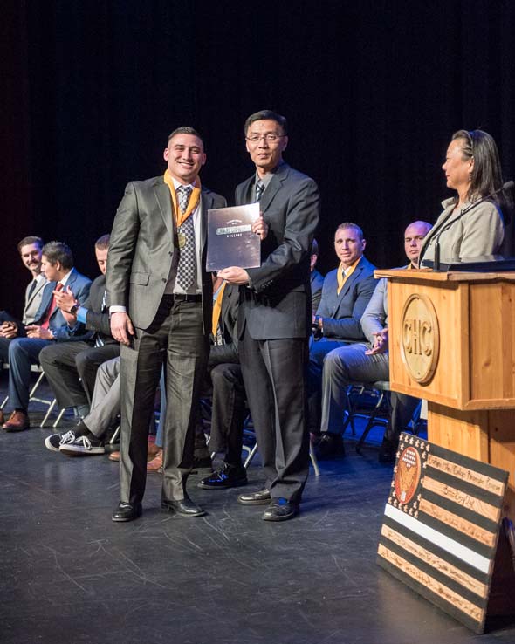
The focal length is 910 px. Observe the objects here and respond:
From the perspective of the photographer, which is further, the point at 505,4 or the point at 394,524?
the point at 505,4

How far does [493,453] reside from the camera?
8.98 ft

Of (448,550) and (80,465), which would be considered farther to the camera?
(80,465)

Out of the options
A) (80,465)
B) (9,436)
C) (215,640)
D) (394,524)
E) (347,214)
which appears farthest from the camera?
(347,214)

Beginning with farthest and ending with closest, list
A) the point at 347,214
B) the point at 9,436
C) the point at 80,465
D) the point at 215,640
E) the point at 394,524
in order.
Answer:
the point at 347,214 → the point at 9,436 → the point at 80,465 → the point at 394,524 → the point at 215,640

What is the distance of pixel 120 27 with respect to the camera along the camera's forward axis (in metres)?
8.45

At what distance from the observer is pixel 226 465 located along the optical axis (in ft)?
15.0

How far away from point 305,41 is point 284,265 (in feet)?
14.0

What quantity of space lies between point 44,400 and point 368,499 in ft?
12.8

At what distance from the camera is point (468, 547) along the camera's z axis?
2648 mm

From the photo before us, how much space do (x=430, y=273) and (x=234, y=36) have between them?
19.3ft

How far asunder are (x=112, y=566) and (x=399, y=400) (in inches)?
90.2

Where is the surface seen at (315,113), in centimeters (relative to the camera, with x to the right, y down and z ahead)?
(48, -171, 748)

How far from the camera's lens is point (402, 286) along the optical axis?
117 inches

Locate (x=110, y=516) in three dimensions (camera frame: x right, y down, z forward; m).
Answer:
(-0.64, 0.85, 3.97)

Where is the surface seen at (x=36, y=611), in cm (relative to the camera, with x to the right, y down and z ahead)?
(-69, 90, 282)

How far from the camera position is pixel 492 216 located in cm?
301

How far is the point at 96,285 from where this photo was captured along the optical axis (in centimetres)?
586

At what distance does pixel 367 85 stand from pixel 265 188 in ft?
11.0

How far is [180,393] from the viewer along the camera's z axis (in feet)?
12.9

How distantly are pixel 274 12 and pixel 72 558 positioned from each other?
5.58m

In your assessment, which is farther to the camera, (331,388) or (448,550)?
(331,388)

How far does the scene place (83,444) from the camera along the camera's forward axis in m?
5.39
